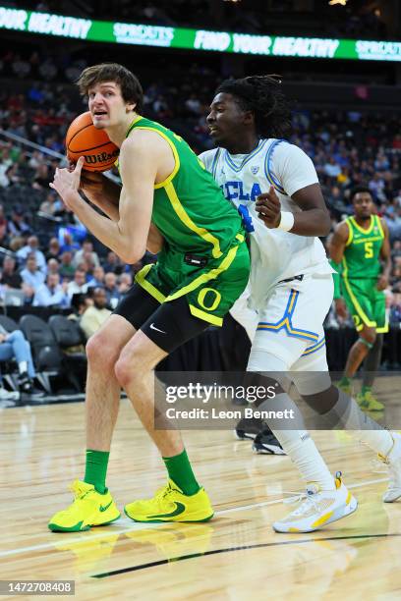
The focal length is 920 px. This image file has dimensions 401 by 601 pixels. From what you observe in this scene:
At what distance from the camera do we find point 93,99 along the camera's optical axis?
12.6 ft

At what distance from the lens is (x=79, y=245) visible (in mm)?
14867

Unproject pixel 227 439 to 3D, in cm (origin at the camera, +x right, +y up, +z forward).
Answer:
(21, -108, 716)

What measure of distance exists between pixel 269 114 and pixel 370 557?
2136mm

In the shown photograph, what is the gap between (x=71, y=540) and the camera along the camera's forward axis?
11.9 feet

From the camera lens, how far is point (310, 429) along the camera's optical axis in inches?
304

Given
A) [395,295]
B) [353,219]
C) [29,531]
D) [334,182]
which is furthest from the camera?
[334,182]

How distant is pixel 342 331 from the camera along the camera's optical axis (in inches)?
537

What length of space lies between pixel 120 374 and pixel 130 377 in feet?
0.14

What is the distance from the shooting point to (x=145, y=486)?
4.94 m

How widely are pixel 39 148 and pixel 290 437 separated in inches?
558

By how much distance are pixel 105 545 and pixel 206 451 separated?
296cm

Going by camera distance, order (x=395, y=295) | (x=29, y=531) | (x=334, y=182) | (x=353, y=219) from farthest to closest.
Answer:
(x=334, y=182), (x=395, y=295), (x=353, y=219), (x=29, y=531)

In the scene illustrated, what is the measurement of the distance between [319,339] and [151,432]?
87 centimetres

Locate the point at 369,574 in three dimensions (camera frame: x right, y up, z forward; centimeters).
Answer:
(56, -92, 308)

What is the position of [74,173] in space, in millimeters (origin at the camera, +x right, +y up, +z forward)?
(-521, 526, 3818)

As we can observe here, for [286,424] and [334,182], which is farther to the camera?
[334,182]

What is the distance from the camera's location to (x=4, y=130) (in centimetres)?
1898

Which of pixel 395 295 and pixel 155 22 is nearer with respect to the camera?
pixel 395 295

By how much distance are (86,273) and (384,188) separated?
12.9m

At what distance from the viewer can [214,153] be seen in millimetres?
4488

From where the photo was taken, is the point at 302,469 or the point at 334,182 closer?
the point at 302,469

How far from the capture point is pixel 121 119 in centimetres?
386
